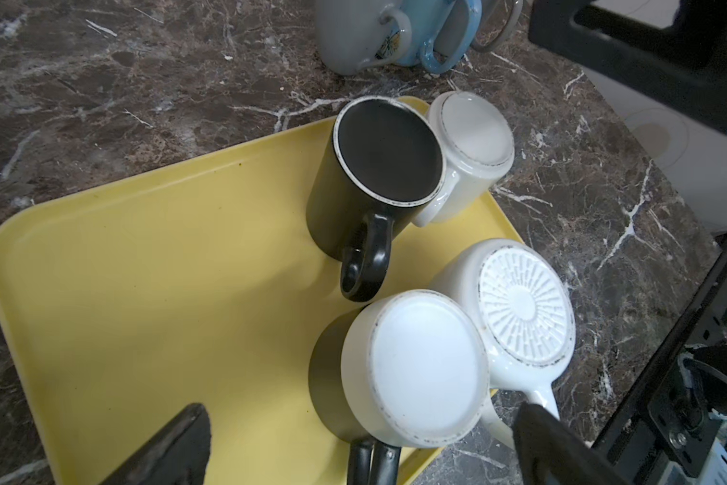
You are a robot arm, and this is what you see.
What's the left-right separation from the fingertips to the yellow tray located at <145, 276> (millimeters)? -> 148 mm to the left.
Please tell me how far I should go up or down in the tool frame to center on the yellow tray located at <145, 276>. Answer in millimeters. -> 33 mm down.
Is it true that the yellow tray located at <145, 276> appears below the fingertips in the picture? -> No.
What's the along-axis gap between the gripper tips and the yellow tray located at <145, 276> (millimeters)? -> 129 mm.
